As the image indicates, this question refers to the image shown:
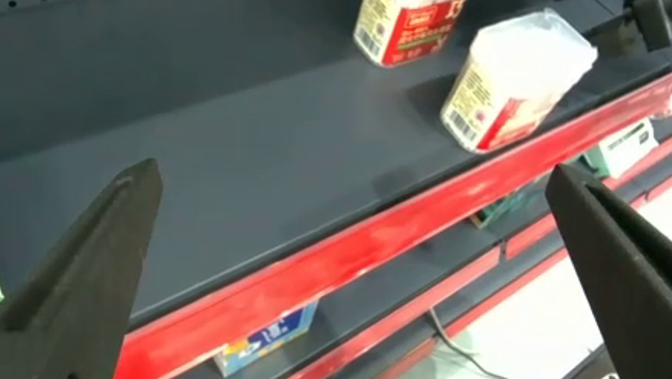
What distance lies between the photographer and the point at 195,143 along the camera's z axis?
35.4 centimetres

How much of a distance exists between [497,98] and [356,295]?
18.09 inches

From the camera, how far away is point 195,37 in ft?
1.369

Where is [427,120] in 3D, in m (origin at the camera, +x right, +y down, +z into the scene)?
(0.073, -0.056, 0.415)

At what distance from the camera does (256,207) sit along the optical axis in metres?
0.334

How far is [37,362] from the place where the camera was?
6.8 centimetres

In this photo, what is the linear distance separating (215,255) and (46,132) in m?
0.149

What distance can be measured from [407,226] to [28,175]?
0.256 metres

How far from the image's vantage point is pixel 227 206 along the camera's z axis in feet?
1.084

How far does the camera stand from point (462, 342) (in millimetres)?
1271

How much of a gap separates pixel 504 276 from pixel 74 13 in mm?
1109

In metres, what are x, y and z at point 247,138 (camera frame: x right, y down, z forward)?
(-0.064, -0.036, 0.365)

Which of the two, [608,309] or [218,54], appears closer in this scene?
[608,309]

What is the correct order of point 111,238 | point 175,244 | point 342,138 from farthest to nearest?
point 342,138 > point 175,244 > point 111,238

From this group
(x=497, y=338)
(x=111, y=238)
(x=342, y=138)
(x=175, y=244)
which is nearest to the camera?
(x=111, y=238)

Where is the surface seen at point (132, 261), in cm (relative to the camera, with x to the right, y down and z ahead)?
(-4.3, 1.5, 10.4)

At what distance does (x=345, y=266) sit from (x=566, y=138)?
24.7 centimetres

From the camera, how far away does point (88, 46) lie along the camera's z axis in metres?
0.391

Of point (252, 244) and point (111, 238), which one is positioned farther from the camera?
point (252, 244)

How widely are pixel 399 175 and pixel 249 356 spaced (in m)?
0.375

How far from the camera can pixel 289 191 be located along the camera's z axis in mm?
347

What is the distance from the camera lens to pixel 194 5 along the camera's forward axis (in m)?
0.441
